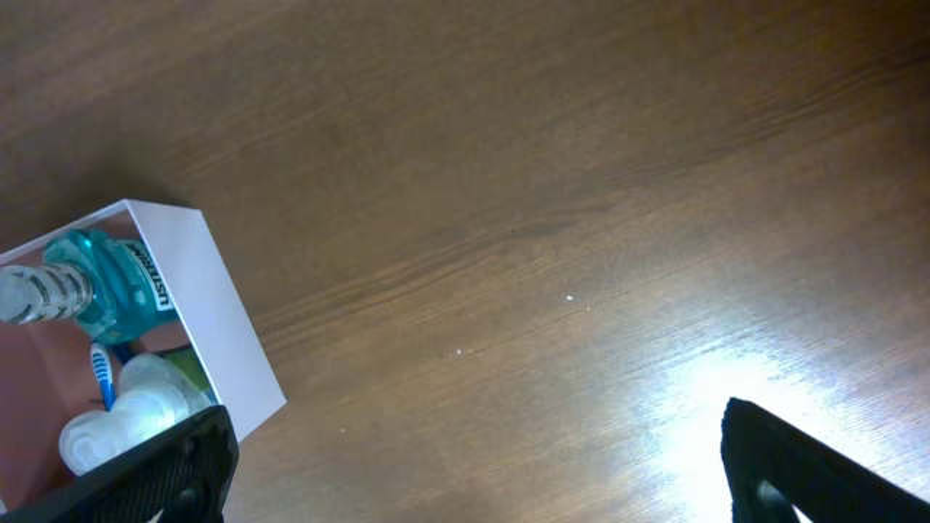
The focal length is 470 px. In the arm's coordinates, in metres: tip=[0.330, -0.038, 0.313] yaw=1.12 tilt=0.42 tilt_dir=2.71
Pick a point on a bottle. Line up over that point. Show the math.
Bottle: pixel (95, 285)
Going straight down, the gripper lands at: (466, 297)
Gap right in the picture ≈ -0.227 m
Gap up in the picture ≈ 0.018 m
Picture right, in the arm's axes = (cos(yaw), sin(yaw)) = (cos(1.12), sin(1.12)) = (0.436, 0.900)
Picture up, in the arm's axes = (-sin(yaw), cos(yaw)) = (-0.900, 0.436)
Move = gap right × picture right + gap up × picture up = -0.227 × (0.436, 0.900) + 0.018 × (-0.900, 0.436) = (-0.115, -0.196) m
Goal = tip + move = (0.330, -0.038) + (-0.115, -0.196) = (0.215, -0.234) m
Distance to move = √((-0.115)² + (-0.196)²) = 0.227 m
Lined up to begin with (within 0.02 m)? 0.227 ≥ 0.02, so no
